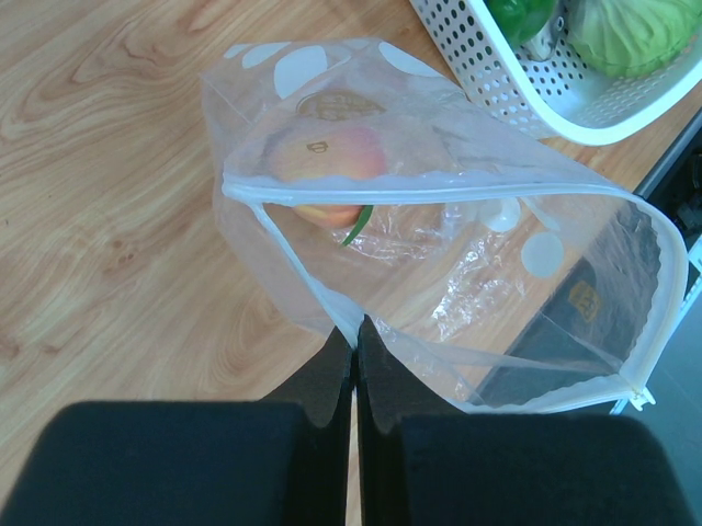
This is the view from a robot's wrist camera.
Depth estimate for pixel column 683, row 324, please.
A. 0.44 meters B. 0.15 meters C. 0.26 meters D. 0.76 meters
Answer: A. 0.44 meters
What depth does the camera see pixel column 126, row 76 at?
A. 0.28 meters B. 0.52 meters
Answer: A. 0.28 meters
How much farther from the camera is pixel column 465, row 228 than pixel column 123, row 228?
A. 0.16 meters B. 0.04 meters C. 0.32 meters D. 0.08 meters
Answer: D. 0.08 meters
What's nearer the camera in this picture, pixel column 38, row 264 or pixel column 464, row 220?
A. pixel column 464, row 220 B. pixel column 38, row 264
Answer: B. pixel column 38, row 264
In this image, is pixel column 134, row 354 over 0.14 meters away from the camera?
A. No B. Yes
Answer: B. Yes
